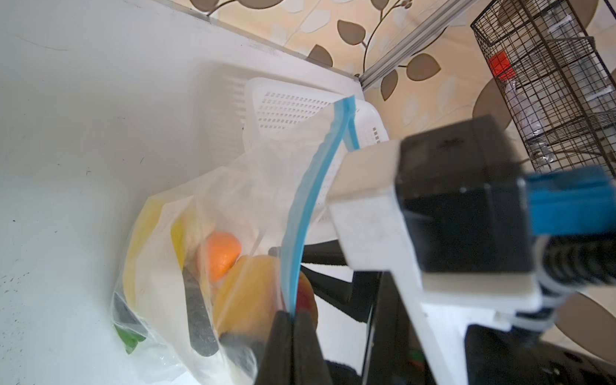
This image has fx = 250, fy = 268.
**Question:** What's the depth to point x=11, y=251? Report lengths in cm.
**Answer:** 23.9 centimeters.

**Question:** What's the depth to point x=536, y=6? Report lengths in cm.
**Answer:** 47.5 centimeters.

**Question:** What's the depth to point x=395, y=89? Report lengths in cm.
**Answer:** 77.4 centimeters.

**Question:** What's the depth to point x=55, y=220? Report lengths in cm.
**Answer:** 26.5 centimeters.

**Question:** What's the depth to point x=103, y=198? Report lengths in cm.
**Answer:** 29.9 centimeters.

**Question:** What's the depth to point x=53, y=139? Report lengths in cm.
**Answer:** 28.2 centimeters.

